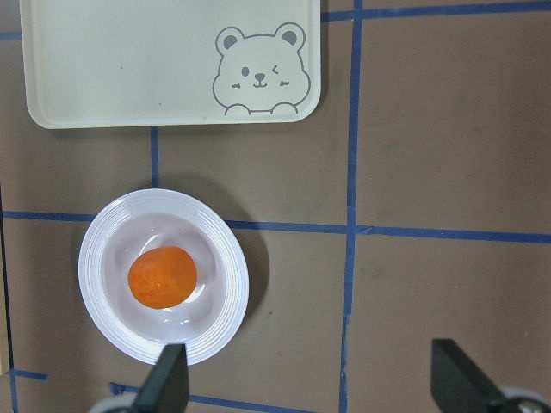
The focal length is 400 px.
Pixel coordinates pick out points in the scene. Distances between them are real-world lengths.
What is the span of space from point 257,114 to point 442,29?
0.215 meters

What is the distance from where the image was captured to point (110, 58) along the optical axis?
494mm

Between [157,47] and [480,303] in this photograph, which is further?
[157,47]

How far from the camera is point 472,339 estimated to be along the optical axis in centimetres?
44.5

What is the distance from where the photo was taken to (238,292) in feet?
1.538

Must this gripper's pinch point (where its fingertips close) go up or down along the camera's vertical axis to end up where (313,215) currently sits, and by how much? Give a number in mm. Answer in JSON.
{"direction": "up", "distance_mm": 47}

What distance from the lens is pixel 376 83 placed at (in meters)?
0.434

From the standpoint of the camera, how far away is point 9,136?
541 millimetres

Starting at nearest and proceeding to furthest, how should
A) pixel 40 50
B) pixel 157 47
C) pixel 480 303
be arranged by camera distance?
1. pixel 480 303
2. pixel 157 47
3. pixel 40 50

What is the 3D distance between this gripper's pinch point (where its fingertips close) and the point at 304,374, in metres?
0.364

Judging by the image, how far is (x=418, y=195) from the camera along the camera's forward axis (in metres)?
0.439

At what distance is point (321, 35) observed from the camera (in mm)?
439

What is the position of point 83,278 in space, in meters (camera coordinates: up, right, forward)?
(-0.091, -0.244, 0.504)

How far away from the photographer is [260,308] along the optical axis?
49.3 centimetres

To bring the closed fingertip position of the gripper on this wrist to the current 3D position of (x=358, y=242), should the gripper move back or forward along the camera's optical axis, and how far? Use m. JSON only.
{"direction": "forward", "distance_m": 0.298}

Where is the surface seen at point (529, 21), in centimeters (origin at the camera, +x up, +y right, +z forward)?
(18.5, 25.2, 39.8)

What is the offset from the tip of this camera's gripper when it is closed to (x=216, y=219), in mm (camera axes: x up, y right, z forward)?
(42, -81, 299)

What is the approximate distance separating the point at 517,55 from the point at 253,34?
278 millimetres

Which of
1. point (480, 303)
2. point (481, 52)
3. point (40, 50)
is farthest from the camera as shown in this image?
point (40, 50)

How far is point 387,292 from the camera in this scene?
0.458 m

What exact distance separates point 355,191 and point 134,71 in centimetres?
30.3

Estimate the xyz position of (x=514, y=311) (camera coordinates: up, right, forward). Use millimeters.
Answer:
(-113, 257, 432)

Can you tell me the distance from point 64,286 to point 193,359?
0.708 feet

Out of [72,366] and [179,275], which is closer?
[179,275]

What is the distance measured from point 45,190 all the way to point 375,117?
1.442 ft

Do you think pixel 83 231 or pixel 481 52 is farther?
pixel 83 231

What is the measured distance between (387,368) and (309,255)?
6.35 inches
